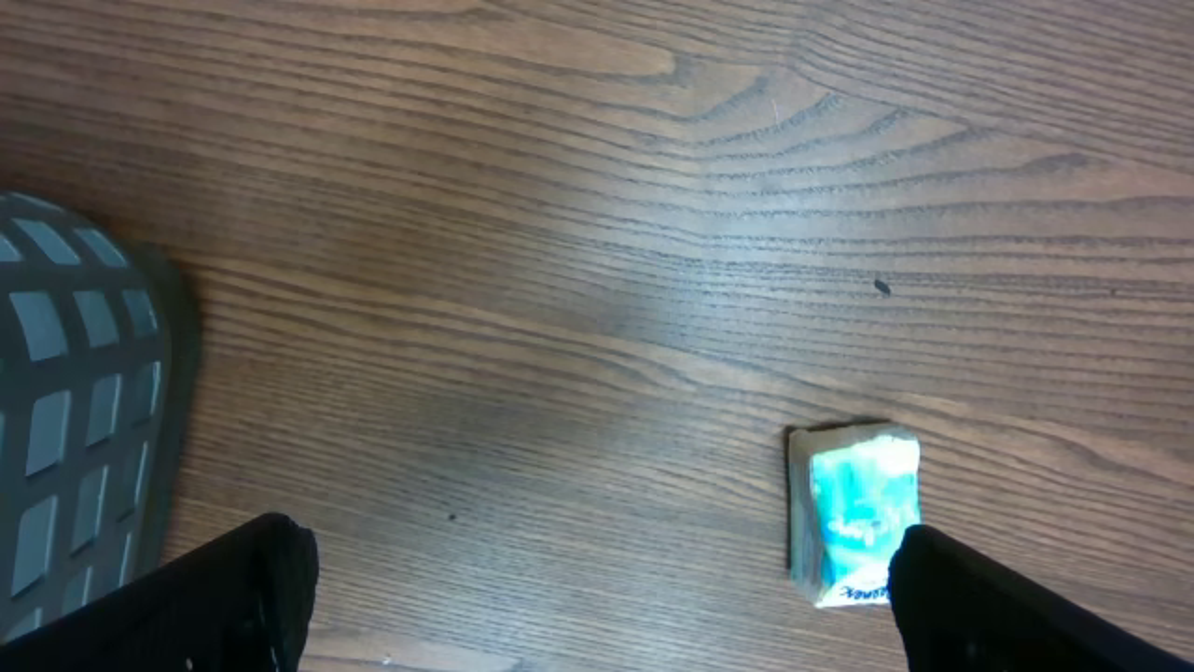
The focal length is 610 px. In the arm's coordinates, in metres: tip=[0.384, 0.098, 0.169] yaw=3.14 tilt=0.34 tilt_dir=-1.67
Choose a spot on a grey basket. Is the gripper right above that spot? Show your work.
Grey basket: pixel (97, 307)
Going straight down, the gripper lands at: (583, 366)
Error right in the image ≈ -0.150 m
Error up in the image ≈ 0.031 m
Image right, in the arm's axes = (cos(yaw), sin(yaw)) = (cos(3.14), sin(3.14)) = (-1.000, 0.002)
Image up, in the arm's axes = (-sin(yaw), cos(yaw)) = (-0.002, -1.000)
Move = error right × image right + error up × image up = -0.150 × (-1.000, 0.002) + 0.031 × (-0.002, -1.000) = (0.150, -0.031) m
Goal = tip + move = (0.384, 0.098) + (0.150, -0.031) = (0.534, 0.067) m
Length of the move = √(0.150² + (-0.031)²) = 0.153 m
Lined up (within 0.02 m)? 0.153 ≥ 0.02, so no
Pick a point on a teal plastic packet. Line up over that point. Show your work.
Teal plastic packet: pixel (851, 463)
Going straight down, the gripper lands at: (583, 366)
Error right in the image ≈ 0.110 m
Error up in the image ≈ -0.036 m
Image right, in the arm's axes = (cos(yaw), sin(yaw)) = (cos(3.14), sin(3.14)) = (-1.000, 0.002)
Image up, in the arm's axes = (-sin(yaw), cos(yaw)) = (-0.002, -1.000)
Move = error right × image right + error up × image up = 0.110 × (-1.000, 0.002) + (-0.036) × (-0.002, -1.000) = (-0.110, 0.036) m
Goal = tip + move = (0.384, 0.098) + (-0.110, 0.036) = (0.274, 0.134) m
Length of the move = √((-0.110)² + 0.036²) = 0.116 m
Lined up already (within 0.02 m)? 0.116 ≥ 0.02, so no
